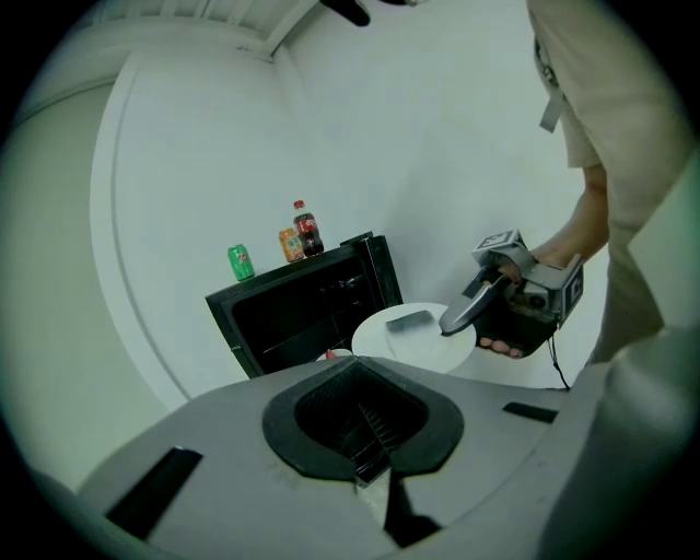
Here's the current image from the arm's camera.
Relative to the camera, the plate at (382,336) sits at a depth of 8.1 inches.
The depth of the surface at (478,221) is 20.1 inches.
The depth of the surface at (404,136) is 21.2 inches.
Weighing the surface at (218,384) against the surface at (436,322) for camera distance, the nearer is the surface at (436,322).
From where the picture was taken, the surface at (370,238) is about 15.3 inches away.
